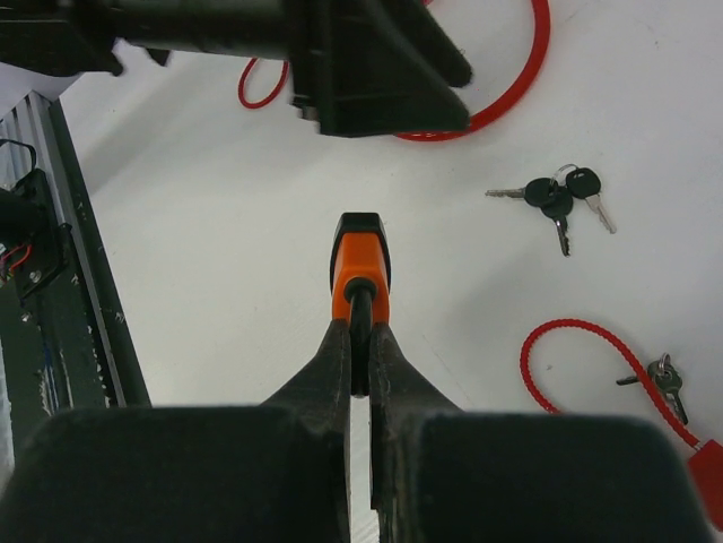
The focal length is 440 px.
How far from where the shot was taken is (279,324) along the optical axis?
38.0cm

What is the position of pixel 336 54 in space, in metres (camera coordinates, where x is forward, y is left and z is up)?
(0.217, 0.015, 0.109)

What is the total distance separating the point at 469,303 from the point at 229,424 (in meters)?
0.304

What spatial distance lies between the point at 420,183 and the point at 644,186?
6.49 inches

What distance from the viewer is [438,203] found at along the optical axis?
1.192 feet

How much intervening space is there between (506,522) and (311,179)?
414 mm

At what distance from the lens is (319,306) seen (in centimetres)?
37.2

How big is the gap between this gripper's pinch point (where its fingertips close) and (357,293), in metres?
0.015

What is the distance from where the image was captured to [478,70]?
0.395 meters

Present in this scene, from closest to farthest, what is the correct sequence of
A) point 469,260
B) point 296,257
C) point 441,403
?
point 441,403, point 469,260, point 296,257

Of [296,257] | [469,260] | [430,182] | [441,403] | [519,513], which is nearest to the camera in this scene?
[519,513]

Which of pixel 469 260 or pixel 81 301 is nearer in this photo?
pixel 469 260

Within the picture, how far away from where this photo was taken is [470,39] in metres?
0.412

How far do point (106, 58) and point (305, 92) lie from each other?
0.387 ft

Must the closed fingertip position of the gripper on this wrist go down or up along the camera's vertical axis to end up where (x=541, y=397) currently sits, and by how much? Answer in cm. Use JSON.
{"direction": "down", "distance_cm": 5.9}

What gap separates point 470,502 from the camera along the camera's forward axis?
3.0 cm

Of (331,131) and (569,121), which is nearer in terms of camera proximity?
(331,131)

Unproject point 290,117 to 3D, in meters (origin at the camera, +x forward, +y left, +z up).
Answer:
(0.465, 0.079, 0.168)

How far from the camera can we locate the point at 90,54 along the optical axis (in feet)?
0.796

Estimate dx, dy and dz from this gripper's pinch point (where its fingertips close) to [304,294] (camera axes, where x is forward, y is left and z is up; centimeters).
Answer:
(23.2, 5.2, 0.3)

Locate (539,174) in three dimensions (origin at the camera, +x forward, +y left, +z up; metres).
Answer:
(0.339, -0.134, 0.078)

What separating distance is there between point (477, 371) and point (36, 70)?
1.087ft

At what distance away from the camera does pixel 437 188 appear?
368 mm

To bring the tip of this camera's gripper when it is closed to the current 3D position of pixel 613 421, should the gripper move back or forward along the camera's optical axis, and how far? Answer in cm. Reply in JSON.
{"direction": "back", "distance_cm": 11.5}

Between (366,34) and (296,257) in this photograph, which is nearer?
(366,34)

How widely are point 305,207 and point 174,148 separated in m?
0.219

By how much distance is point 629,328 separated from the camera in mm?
280
